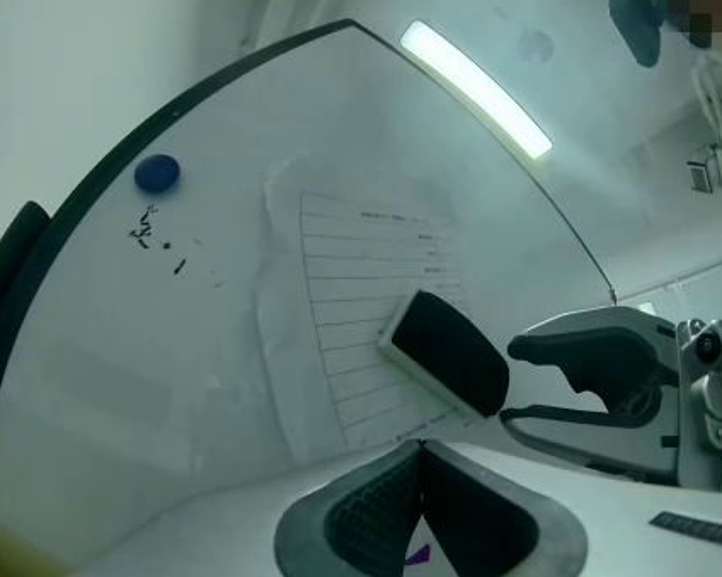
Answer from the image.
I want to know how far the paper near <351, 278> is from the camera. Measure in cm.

Approximately 18.6 cm.

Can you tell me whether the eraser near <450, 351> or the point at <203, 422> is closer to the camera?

The point at <203, 422>.

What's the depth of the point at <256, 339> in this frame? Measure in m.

Approximately 0.144 m.

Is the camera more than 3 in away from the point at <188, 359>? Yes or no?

Yes.

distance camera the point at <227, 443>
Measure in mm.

Approximately 116 mm.

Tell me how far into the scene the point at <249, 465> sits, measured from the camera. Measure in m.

Approximately 0.116 m.

